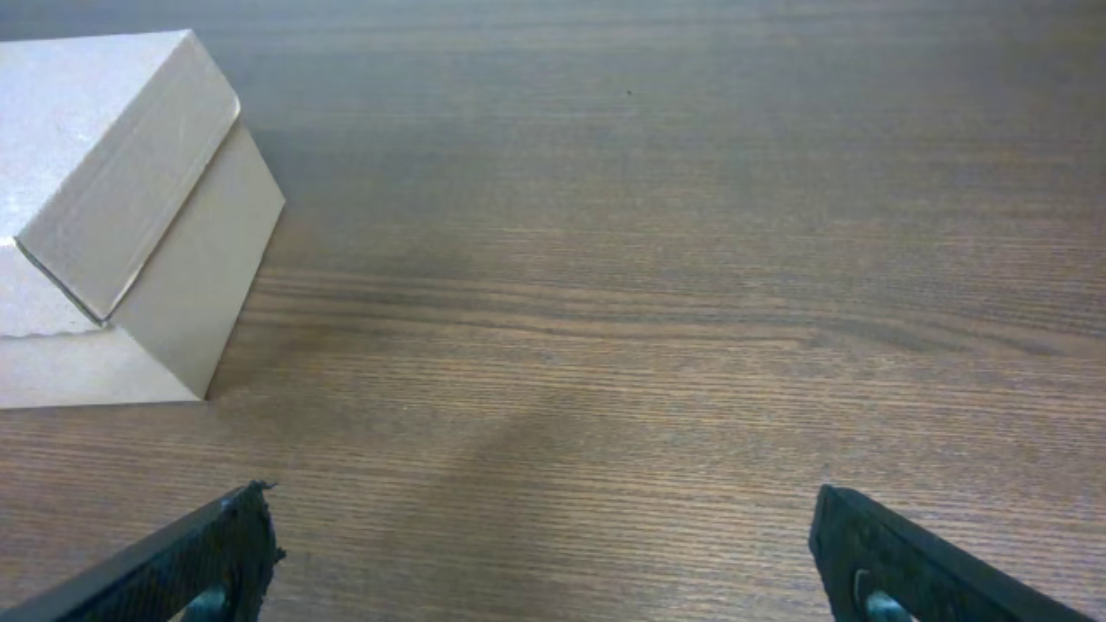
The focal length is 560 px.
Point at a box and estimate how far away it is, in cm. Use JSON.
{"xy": [144, 201], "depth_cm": 21.5}
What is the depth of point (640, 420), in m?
0.23
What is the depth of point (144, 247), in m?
0.21
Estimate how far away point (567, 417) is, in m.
0.23
